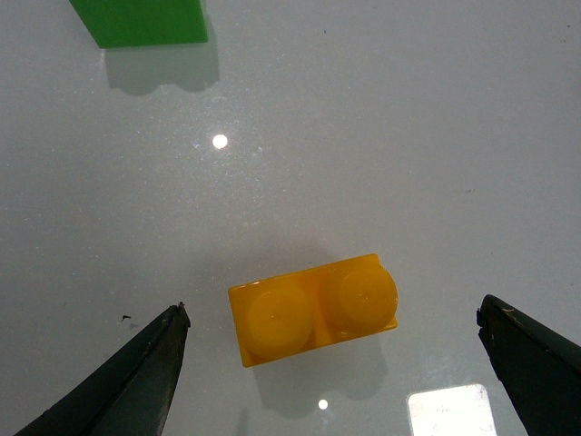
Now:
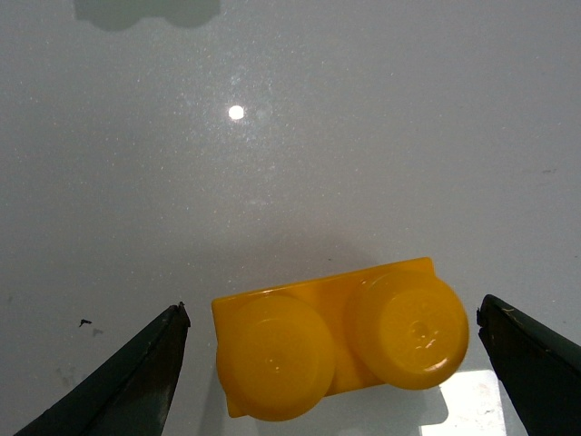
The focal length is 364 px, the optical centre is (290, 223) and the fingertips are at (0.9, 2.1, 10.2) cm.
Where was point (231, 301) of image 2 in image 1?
[242, 288]
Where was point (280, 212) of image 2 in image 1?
[271, 228]
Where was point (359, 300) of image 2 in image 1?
[328, 282]
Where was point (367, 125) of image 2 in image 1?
[334, 162]
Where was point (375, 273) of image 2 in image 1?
[339, 265]
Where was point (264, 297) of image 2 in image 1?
[265, 280]
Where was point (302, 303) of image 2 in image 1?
[290, 285]
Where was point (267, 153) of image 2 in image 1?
[259, 185]
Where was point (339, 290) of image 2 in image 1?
[314, 277]
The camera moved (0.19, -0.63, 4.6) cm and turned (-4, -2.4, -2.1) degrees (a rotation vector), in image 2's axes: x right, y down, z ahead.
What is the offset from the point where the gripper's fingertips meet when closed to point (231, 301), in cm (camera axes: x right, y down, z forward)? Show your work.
Same point in image 1: (242, 288)
Lens distortion: small
Corrected for the turn = (242, 288) rotated by (4, 2.4, 2.1) degrees = (256, 260)
Disparity in y = 260 - 301 = -41 px
Pixels from centre = 260 - 223 = 37 px
Depth = (focal length · move down - pixels from centre · move ahead) / disparity = (364 · (-0.63) - 37 · 4.6) / (-41) = (-229.32 - 170.2) / (-41) = -399.52 / (-41) = 9.7 cm
Right of the camera = (x - centre x) · depth / focal length = (231 - 290) · 9.7 / 364 = -1.6 cm
Down from the camera = (y - centre y) · depth / focal length = (301 - 223) · 9.7 / 364 = 2.1 cm
Offset = (right, down, depth) - fingertips = (-1.6, 2.1, 9.7) - (0.9, 2.1, 10.2) = (-2.5, 0.0, -0.5) cm
Would closing now pinch that exact spot? maybe
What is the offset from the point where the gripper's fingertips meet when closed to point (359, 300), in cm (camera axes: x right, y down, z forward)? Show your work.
Same point in image 1: (328, 282)
Lens distortion: small
Corrected for the turn = (328, 282) rotated by (4, 2.4, 2.1) degrees = (341, 258)
Disparity in y = 258 - 300 = -42 px
Pixels from centre = 258 - 223 = 35 px
Depth = (focal length · move down - pixels from centre · move ahead) / disparity = (364 · (-0.63) - 35 · 4.6) / (-42) = (-229.32 - 161) / (-42) = -390.32 / (-42) = 9.3 cm
Right of the camera = (x - centre x) · depth / focal length = (359 - 290) · 9.3 / 364 = 1.8 cm
Down from the camera = (y - centre y) · depth / focal length = (300 - 223) · 9.3 / 364 = 2.0 cm
Offset = (right, down, depth) - fingertips = (1.8, 2.0, 9.3) - (0.9, 2.1, 10.2) = (0.9, -0.1, -0.9) cm
Would closing now pinch that exact spot? yes
